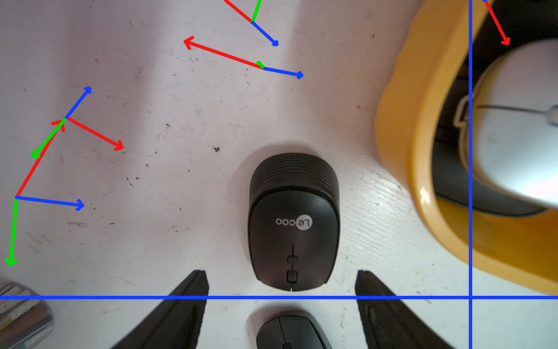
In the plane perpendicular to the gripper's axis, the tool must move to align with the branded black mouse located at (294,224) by 0.8cm right and 1.3cm up.
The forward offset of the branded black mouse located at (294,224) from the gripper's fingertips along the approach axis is 2.5cm.
